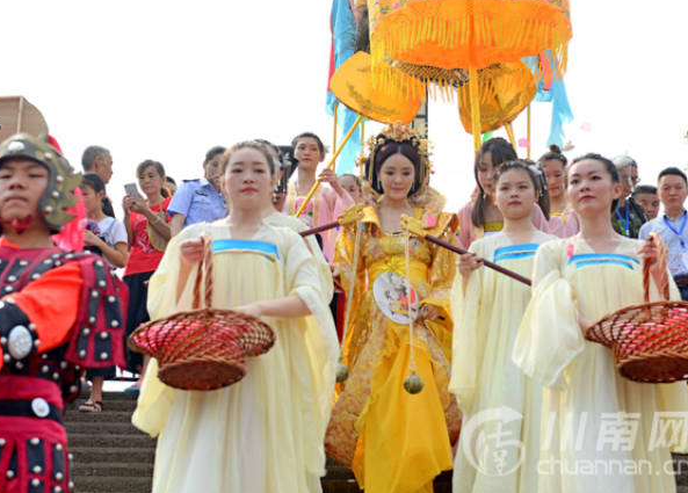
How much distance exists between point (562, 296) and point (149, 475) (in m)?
2.88

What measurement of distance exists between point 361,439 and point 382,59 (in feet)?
11.3

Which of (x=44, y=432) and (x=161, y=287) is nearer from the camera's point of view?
(x=44, y=432)

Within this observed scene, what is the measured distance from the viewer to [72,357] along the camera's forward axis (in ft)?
11.0

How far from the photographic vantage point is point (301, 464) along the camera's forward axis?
4722mm

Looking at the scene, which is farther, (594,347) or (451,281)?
(451,281)

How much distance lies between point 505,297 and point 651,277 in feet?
3.56

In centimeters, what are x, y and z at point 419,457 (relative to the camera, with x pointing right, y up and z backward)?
(41, -116, -554)

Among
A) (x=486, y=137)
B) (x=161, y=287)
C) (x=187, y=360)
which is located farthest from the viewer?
(x=486, y=137)

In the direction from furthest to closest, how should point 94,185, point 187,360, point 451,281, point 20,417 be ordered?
point 94,185, point 451,281, point 187,360, point 20,417

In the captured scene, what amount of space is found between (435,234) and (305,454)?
1.94m

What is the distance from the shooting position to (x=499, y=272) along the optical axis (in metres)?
5.59

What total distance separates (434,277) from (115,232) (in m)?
2.56

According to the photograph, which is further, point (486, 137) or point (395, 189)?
point (486, 137)

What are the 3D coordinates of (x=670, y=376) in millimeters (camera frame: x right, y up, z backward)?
(1383, -551, -4283)

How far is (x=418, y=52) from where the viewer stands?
817 centimetres

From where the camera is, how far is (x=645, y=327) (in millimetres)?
4127

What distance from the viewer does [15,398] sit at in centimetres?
330

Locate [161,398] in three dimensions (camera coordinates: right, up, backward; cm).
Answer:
(-84, -70, -466)

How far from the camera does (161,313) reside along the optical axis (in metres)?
4.80

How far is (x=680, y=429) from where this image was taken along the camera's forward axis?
15.2 ft

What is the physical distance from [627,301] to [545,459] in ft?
2.77

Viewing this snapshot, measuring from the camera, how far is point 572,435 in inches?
179
